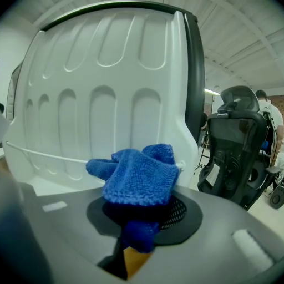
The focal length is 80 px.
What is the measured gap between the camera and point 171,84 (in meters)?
0.090

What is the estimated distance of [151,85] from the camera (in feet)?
0.304

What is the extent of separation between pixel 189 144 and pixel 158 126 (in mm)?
46

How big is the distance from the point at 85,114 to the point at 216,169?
0.747 m

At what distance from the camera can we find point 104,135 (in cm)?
10.6

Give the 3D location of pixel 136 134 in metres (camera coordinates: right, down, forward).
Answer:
(-0.007, -0.010, 0.106)

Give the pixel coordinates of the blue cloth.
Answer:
(137, 175)

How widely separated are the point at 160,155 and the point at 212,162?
2.298 feet

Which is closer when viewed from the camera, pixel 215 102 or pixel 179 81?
pixel 179 81

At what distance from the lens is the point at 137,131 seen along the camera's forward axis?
0.105 m

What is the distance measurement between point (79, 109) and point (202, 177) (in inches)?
35.41

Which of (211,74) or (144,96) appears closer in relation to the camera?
(144,96)

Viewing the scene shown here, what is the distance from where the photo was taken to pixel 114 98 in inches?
3.72

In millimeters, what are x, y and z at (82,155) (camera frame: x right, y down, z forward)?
(-88, 20, 111)

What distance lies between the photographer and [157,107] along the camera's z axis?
10.0 cm

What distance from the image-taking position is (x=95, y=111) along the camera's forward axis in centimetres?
9.7

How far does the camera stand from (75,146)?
10.7cm

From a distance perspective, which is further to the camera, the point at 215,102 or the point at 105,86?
the point at 215,102
